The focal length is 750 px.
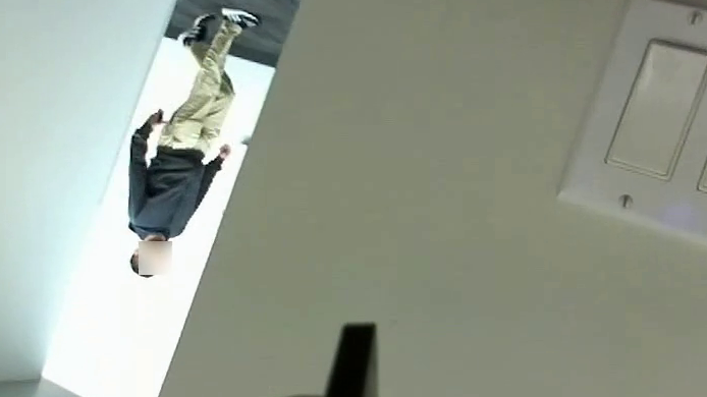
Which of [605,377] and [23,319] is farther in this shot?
[23,319]

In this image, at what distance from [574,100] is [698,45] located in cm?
6.5

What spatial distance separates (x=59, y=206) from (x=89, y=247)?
0.913 ft

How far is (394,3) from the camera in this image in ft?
1.442

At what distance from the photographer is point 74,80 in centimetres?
401.2

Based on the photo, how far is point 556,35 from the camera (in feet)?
1.299

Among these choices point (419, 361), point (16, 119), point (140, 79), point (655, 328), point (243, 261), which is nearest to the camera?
point (655, 328)

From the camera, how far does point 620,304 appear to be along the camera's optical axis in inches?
14.08

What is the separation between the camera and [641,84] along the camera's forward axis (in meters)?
0.370

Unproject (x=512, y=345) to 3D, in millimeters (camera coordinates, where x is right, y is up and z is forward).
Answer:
(82, -76, 375)

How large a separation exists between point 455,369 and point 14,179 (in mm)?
3856

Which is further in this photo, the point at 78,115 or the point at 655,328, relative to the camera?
the point at 78,115

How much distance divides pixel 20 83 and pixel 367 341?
3973mm

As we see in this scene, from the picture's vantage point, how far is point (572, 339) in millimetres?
363

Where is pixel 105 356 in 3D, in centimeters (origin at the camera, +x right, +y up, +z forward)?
(-126.3, -82.0, 394.5)

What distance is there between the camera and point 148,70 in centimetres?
440.1

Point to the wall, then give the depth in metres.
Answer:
(481, 204), 0.395 metres

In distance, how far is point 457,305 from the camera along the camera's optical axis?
39.0cm

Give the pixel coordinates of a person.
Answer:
(174, 174)
